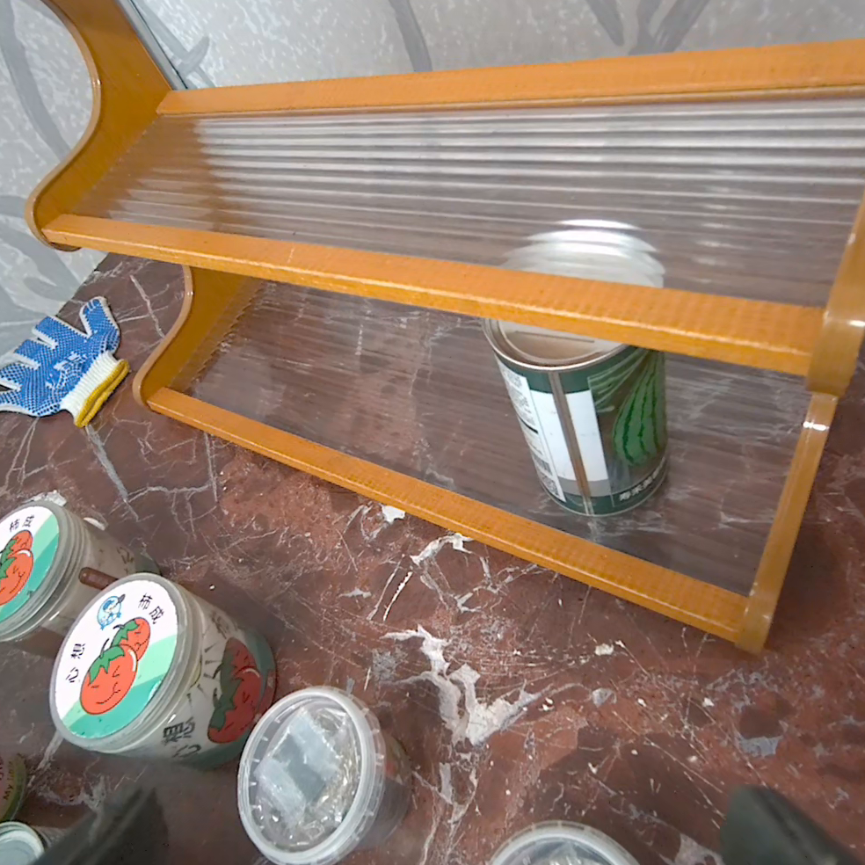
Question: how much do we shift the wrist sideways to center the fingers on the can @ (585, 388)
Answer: 2.2 in to the right.

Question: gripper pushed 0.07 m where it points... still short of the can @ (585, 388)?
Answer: Yes.

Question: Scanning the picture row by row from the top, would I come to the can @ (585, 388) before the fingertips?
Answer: Yes.

